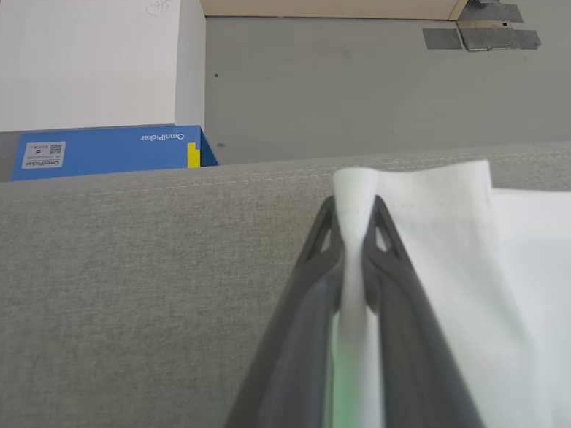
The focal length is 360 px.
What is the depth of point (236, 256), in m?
0.154
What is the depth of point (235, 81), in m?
0.581
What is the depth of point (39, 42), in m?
0.403
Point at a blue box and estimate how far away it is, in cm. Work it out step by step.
Position in the image: (79, 152)
Opposite edges: (15, 157), (207, 143)
Apparent size = √((207 − 15)² + (157 − 143)²) = 193 px
True size ≈ 19.2 cm
Depth = focal length × true size / apparent size = 360 × 19.2 / 193 = 35.8 cm
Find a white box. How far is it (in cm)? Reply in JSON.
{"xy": [93, 64], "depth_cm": 40.3}
